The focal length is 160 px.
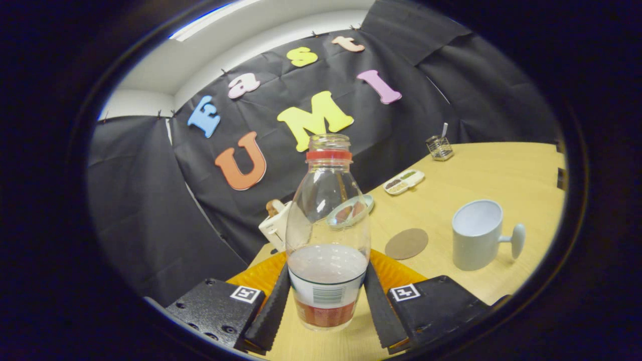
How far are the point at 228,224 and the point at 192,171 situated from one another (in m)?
0.453

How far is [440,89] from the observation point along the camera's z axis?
0.728m

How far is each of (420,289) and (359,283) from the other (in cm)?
4.9

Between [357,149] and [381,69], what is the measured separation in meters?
0.689

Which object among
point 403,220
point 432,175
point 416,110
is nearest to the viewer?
point 403,220

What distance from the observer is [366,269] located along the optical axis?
0.104m

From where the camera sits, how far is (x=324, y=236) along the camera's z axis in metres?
0.095

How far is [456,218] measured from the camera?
16.1 centimetres

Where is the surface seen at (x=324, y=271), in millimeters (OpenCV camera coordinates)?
(-1, 61, 91)

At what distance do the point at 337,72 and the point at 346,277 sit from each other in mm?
1110

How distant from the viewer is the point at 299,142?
0.808 metres

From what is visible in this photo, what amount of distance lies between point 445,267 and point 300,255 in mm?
257

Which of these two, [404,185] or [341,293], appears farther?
[404,185]

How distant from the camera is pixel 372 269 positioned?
10.2 cm

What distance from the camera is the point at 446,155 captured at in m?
0.566

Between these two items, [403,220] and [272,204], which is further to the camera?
[272,204]

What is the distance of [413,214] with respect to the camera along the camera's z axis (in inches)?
15.76

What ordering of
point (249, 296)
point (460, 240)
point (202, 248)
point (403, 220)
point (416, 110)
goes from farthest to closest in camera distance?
1. point (416, 110)
2. point (202, 248)
3. point (403, 220)
4. point (460, 240)
5. point (249, 296)

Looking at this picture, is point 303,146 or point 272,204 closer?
point 272,204

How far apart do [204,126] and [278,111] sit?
542 mm

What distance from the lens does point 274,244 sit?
0.527 m

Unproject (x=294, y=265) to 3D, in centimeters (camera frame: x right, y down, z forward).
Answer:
(-2.2, 6.2, 9.9)

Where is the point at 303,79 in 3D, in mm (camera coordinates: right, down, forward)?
(-136, -746, 791)
